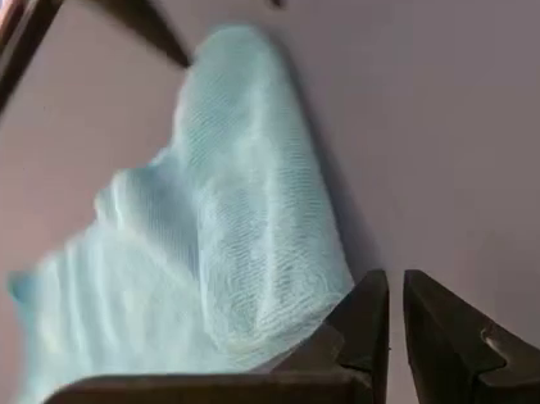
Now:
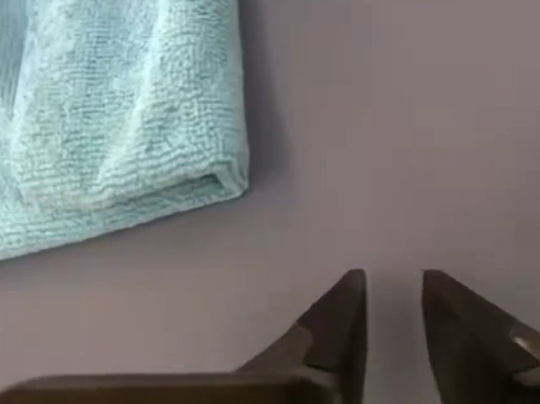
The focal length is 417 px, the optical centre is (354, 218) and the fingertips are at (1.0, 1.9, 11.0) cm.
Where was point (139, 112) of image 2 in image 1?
[270, 274]
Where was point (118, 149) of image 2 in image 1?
[264, 302]
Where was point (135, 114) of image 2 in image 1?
[268, 276]
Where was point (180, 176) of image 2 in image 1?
[306, 314]
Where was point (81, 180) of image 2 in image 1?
[247, 330]
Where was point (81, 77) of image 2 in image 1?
[232, 255]
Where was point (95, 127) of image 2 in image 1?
[248, 290]
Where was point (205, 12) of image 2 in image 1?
[297, 186]
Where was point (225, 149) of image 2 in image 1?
[330, 288]
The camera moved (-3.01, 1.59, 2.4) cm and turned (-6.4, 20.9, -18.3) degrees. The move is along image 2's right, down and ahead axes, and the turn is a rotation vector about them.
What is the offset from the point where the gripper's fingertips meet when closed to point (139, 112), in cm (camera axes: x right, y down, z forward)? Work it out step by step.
Same point in image 1: (270, 274)
Lens distortion: small
With the camera's turn undone = (270, 274) rotated by (6.4, -20.9, 18.3) degrees = (86, 172)
Disparity in y = 172 - 112 = 60 px
Pixels from centre = 172 - 218 = -46 px
Depth = (focal length * move down - pixels from centre * move ahead) / disparity = (417 * 1.59 - (-46) * 2.4) / 60 = (663.03 - (-110.4)) / 60 = 773.43 / 60 = 12.9 cm
Right of the camera = (x - centre x) * depth / focal length = (139 - 354) * 12.9 / 417 = -6.7 cm
Down from the camera = (y - centre y) * depth / focal length = (112 - 218) * 12.9 / 417 = -3.3 cm
Offset = (right, down, depth) - fingertips = (-6.7, -3.3, 12.9) - (1.0, 1.9, 11.0) = (-7.7, -5.2, 1.9) cm
Is that point where the fingertips would close? no
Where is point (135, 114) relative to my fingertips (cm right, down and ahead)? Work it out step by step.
Same point in image 1: (268, 276)
Lens distortion: small
With the camera's turn undone = (268, 276) rotated by (6.4, -20.9, 18.3) degrees = (82, 173)
Disparity in y = 173 - 114 = 59 px
Pixels from centre = 173 - 218 = -45 px
Depth = (focal length * move down - pixels from centre * move ahead) / disparity = (417 * 1.59 - (-45) * 2.4) / 59 = (663.03 - (-108)) / 59 = 771.03 / 59 = 13.1 cm
Right of the camera = (x - centre x) * depth / focal length = (135 - 354) * 13.1 / 417 = -6.9 cm
Down from the camera = (y - centre y) * depth / focal length = (114 - 218) * 13.1 / 417 = -3.3 cm
Offset = (right, down, depth) - fingertips = (-6.9, -3.3, 13.1) - (1.0, 1.9, 11.0) = (-7.9, -5.2, 2.1) cm
Is that point where the fingertips would close? no
